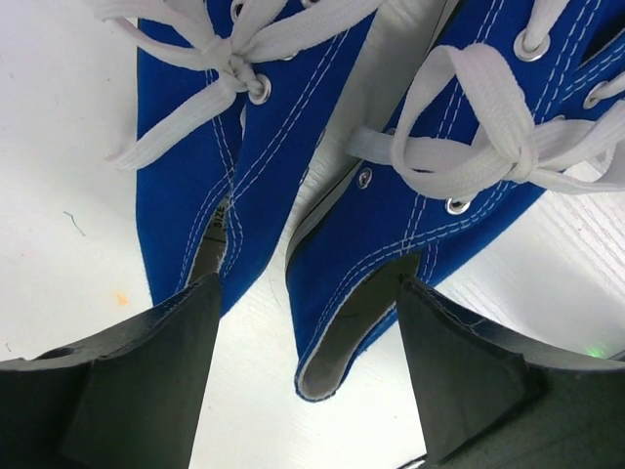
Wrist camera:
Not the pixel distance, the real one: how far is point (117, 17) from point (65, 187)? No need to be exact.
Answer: about 0.13 m
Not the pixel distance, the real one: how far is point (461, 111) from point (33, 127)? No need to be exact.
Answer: about 0.20 m
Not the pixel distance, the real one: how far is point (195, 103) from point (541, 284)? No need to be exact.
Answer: about 0.20 m
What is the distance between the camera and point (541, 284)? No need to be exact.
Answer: about 0.21 m
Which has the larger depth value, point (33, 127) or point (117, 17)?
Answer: point (33, 127)
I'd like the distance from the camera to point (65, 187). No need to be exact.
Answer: about 0.20 m
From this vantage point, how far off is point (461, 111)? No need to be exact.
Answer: about 0.11 m
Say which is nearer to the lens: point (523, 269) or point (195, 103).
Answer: point (195, 103)
